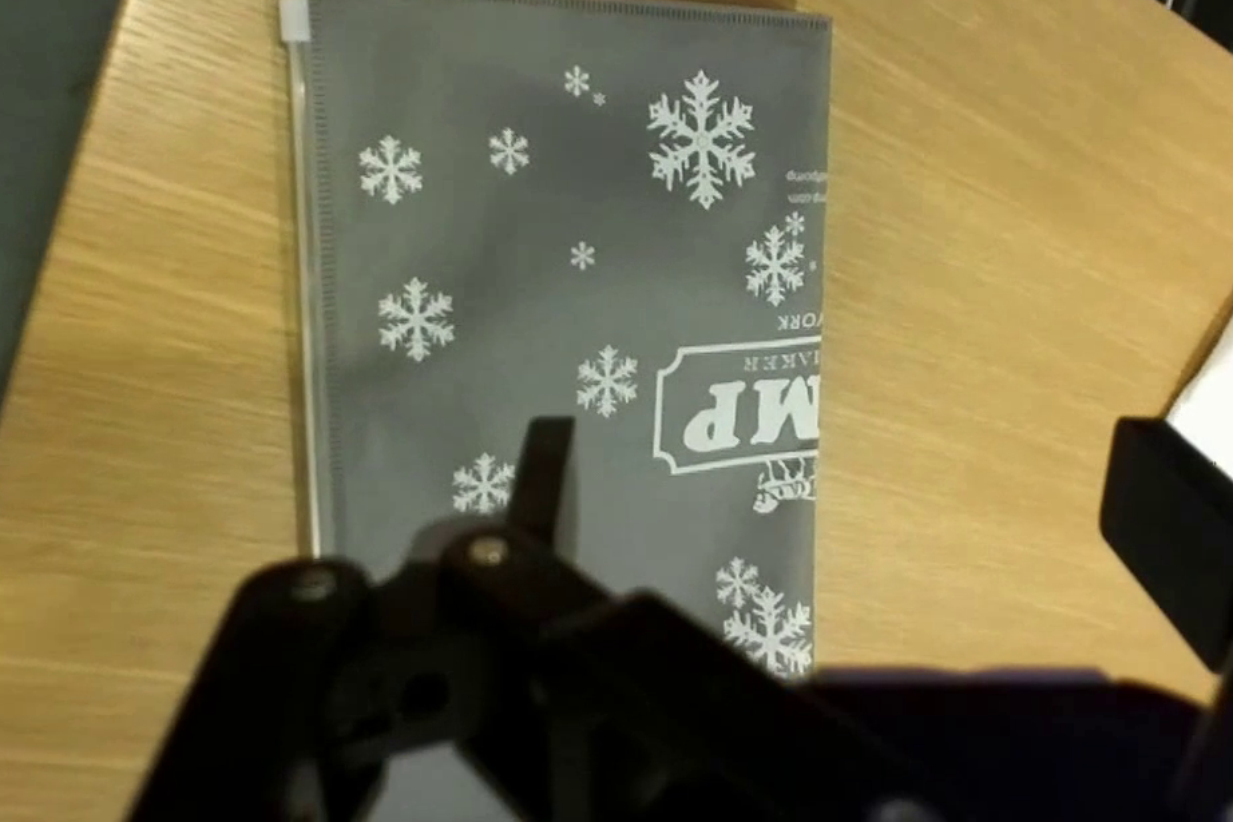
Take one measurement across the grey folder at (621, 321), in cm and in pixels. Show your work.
Actual size ~ 17.4 cm
Edges: (304, 312), (818, 328)
Size in the image = sqrt((818 - 304)**2 + (328 - 312)**2) = 514 px
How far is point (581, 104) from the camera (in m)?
0.300
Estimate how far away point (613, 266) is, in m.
0.314
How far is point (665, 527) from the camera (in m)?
0.340
